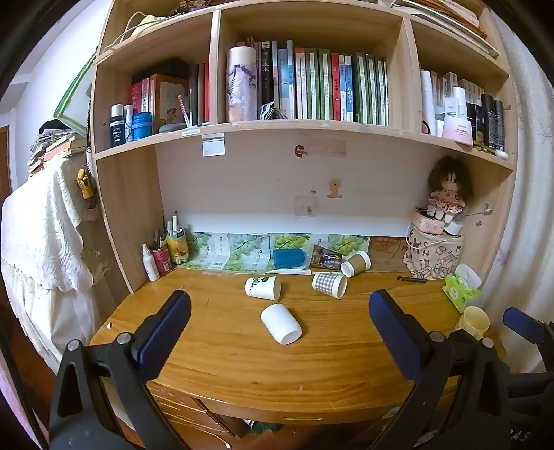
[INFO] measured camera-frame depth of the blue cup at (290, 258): 0.717 m
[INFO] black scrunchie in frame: No
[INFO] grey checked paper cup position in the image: (329, 285)
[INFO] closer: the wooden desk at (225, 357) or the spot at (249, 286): The wooden desk at (225, 357)
